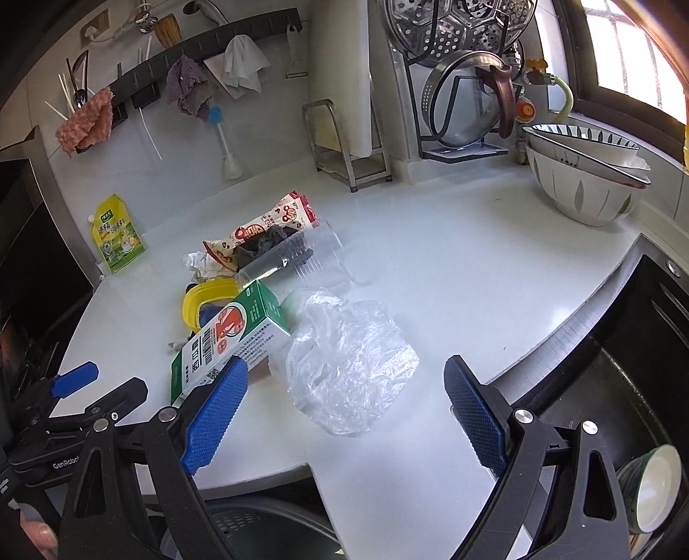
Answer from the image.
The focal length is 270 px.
The distance between the lens and the lid rack located at (x=465, y=104) is 31.6 cm.
Weighing the green-and-white carton located at (x=233, y=340) against the red snack wrapper located at (x=263, y=225) for camera distance, the nearer is the green-and-white carton.
Pixel (x=218, y=99) is at a depth of 40.4 cm.
The distance from the camera to pixel (x=252, y=278) is 23.2 cm.
